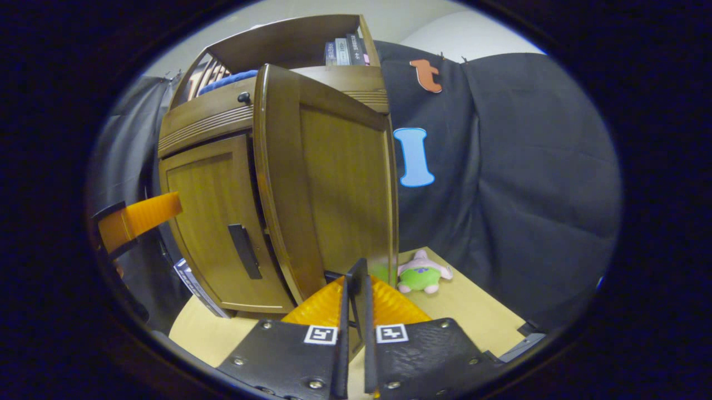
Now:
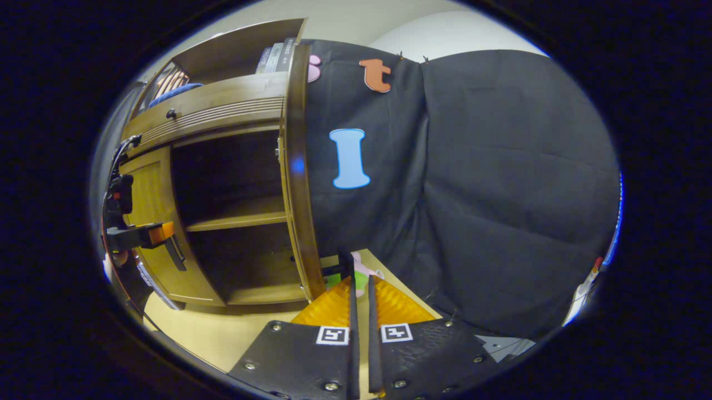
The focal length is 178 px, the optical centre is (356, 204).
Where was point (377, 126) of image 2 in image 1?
[436, 126]
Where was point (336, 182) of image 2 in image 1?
[403, 180]
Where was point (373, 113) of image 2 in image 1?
[430, 113]
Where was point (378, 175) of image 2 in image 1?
[441, 173]
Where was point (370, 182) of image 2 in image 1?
[435, 180]
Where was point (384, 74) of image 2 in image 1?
[433, 75]
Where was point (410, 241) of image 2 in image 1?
[465, 239]
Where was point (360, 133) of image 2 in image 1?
[422, 132]
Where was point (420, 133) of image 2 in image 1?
[473, 133]
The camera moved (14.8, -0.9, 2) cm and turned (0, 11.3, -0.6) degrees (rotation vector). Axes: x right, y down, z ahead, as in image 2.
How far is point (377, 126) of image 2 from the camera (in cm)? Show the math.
Same point in image 1: (436, 126)
Lens distortion: too large to triangulate
Estimated depth ≈ 79.2 cm
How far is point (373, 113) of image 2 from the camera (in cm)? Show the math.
Same point in image 1: (430, 113)
Lens distortion: too large to triangulate
Estimated depth ≈ 76.9 cm
